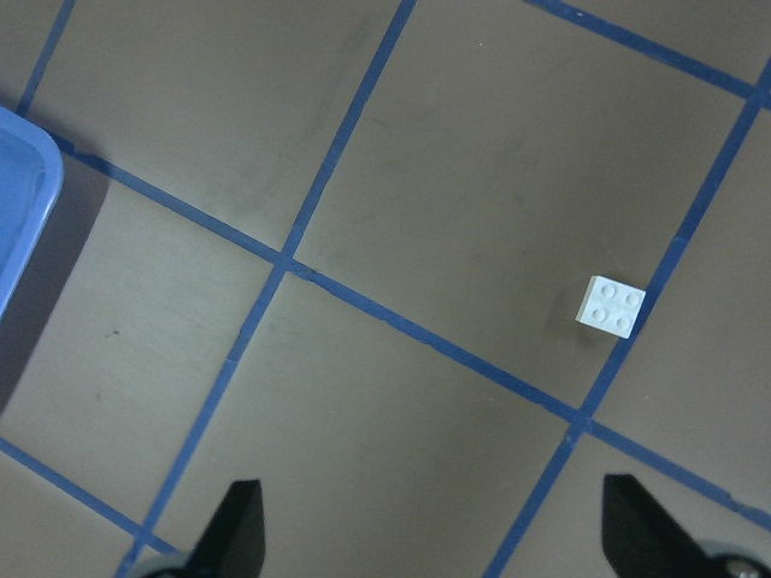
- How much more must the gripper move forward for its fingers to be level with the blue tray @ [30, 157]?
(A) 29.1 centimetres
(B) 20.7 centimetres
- A
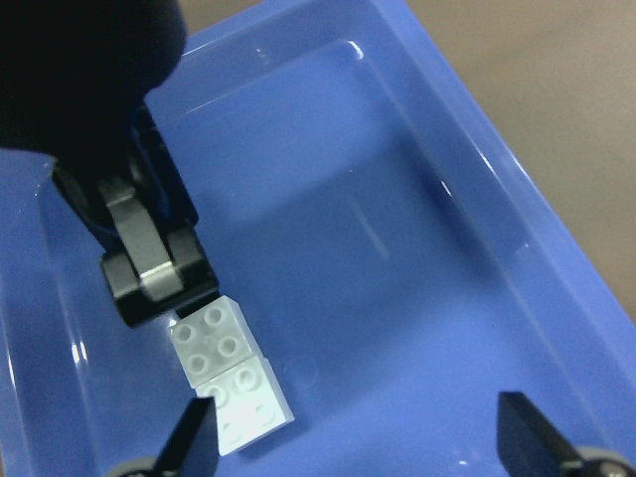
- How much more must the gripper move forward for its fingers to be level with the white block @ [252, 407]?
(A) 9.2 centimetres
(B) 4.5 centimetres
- B
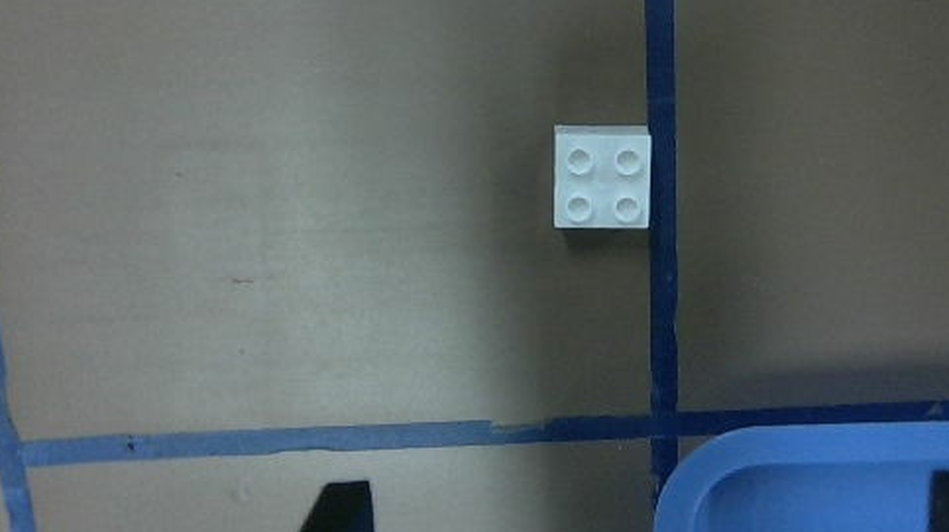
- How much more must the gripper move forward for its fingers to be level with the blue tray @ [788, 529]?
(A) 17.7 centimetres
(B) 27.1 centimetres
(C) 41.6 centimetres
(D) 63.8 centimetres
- A
